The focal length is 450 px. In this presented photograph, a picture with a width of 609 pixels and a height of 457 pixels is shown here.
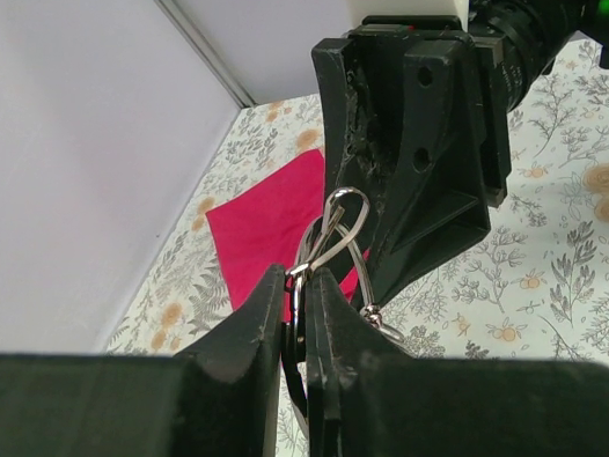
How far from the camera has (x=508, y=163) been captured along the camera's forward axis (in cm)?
20.8

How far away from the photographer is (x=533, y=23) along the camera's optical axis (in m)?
0.21

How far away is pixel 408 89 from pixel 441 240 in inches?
3.16

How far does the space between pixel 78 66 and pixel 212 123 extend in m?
0.28

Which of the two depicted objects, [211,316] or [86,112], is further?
[86,112]

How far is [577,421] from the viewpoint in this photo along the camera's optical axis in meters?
0.03

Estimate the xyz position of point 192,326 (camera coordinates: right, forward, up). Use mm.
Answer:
(-161, 651, -141)

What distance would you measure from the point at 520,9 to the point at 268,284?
0.607ft

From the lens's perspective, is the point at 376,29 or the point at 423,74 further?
the point at 376,29

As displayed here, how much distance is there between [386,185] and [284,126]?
2.074 ft

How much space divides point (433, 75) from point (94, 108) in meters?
0.71

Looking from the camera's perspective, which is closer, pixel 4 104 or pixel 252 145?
pixel 4 104

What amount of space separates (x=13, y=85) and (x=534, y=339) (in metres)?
0.74

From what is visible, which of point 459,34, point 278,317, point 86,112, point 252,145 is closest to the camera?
point 278,317

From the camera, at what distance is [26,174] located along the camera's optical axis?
657 mm

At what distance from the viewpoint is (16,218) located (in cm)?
64.9

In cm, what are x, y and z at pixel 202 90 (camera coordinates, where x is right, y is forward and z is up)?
(-20.9, 91.2, 28.1)

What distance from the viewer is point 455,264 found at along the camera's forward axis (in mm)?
490

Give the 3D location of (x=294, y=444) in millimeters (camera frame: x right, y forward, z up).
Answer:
(-10, 467, -224)

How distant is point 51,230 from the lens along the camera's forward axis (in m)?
0.69

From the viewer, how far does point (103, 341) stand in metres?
0.74

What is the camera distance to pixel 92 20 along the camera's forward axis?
0.73 metres

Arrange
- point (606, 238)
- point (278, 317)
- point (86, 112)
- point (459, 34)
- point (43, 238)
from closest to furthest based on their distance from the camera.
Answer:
1. point (278, 317)
2. point (459, 34)
3. point (606, 238)
4. point (43, 238)
5. point (86, 112)
